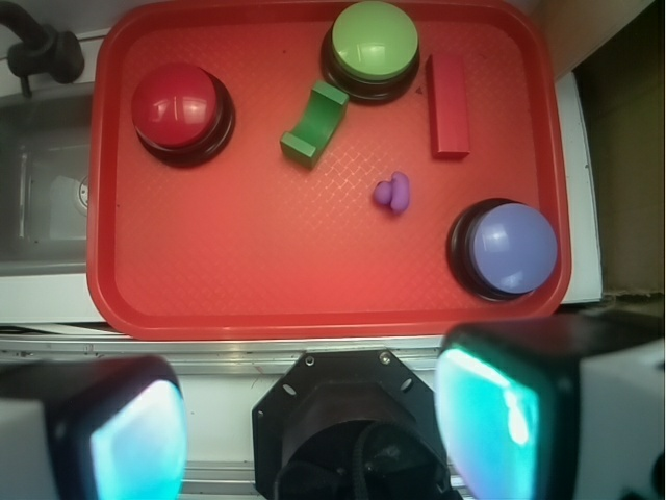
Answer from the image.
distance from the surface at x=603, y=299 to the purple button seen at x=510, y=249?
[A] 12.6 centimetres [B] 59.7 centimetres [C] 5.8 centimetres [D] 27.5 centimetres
[A] 12.6 centimetres
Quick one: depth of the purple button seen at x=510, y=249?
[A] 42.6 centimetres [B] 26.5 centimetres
[B] 26.5 centimetres
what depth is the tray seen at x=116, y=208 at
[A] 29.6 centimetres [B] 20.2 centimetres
[A] 29.6 centimetres
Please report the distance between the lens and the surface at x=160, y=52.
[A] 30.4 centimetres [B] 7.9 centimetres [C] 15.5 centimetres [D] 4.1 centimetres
[A] 30.4 centimetres
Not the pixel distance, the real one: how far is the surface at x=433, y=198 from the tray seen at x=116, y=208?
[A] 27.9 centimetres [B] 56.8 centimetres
[A] 27.9 centimetres
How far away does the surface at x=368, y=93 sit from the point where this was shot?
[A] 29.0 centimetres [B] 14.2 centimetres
[A] 29.0 centimetres
